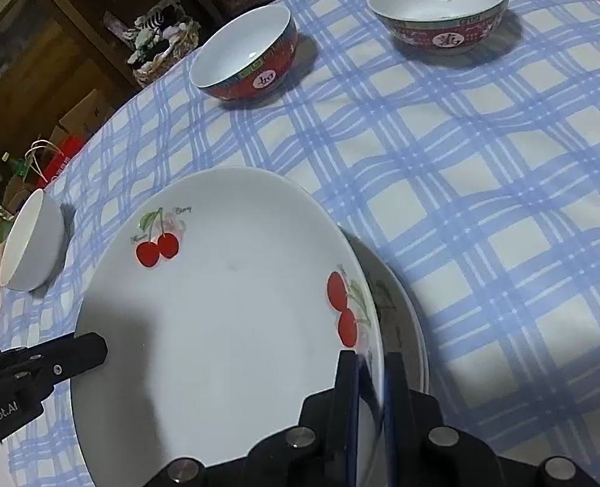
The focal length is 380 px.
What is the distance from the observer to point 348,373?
0.341ft

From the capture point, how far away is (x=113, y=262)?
20.3 centimetres

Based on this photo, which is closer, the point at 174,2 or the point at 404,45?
the point at 404,45

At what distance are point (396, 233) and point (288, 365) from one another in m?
0.10

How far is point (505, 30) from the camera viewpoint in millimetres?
246

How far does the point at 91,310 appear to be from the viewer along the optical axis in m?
0.20

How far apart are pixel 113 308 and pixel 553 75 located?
331mm

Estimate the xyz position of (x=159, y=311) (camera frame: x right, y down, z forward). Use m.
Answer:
(-0.081, 0.037, 0.203)

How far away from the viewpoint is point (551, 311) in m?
0.15

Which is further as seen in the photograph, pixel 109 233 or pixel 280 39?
pixel 109 233

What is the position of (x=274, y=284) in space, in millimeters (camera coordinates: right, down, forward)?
(-11, 18, 170)

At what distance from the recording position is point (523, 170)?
0.19m

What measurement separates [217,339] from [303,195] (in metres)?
0.08

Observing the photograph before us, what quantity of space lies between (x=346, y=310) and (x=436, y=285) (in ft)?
0.27

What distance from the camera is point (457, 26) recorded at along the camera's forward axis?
0.693ft

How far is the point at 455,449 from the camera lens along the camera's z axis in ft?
0.22

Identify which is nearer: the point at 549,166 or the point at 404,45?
the point at 549,166
